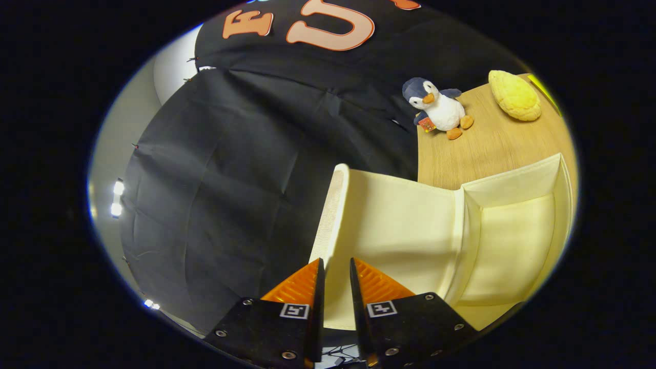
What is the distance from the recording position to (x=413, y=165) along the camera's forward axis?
2.842 ft

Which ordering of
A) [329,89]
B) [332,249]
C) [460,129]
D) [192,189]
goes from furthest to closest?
1. [329,89]
2. [192,189]
3. [460,129]
4. [332,249]

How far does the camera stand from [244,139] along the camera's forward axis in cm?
61.8

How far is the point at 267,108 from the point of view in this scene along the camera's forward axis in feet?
2.146

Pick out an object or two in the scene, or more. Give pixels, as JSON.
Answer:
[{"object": "wooden table", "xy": [492, 149]}, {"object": "storage box", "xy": [517, 241]}]

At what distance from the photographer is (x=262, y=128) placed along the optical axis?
0.645 m

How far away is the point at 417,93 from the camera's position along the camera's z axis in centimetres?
31.1

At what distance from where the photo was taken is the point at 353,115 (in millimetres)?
724

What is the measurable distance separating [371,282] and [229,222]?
65.3 cm

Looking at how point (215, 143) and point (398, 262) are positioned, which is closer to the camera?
point (398, 262)

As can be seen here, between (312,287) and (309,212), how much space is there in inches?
23.87

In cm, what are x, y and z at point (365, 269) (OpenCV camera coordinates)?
(2.4, 7.0, 11.6)

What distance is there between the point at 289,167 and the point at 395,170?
0.551 m

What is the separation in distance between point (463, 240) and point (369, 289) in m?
0.183

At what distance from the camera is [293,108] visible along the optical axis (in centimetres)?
68.1

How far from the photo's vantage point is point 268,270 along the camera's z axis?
601 millimetres

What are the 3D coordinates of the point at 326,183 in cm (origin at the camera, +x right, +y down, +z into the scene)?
(-3.4, -3.9, 73.0)

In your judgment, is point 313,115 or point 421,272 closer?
point 421,272
